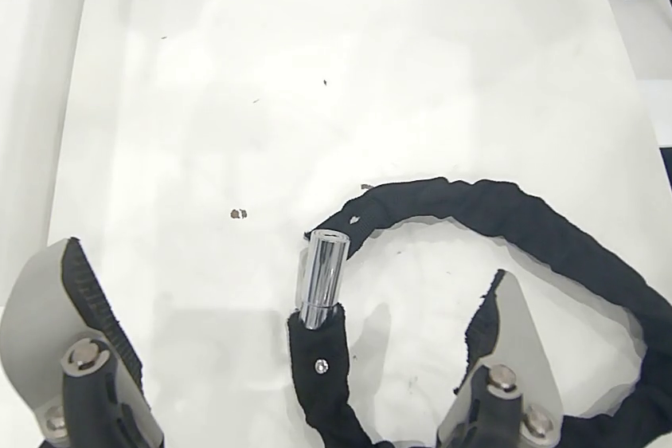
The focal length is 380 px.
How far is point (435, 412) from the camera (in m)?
0.20
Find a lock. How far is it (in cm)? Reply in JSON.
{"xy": [603, 279], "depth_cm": 20.4}
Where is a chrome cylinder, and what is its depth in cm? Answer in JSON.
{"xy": [321, 276], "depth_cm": 18.0}
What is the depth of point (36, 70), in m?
0.21
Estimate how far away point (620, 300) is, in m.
0.20
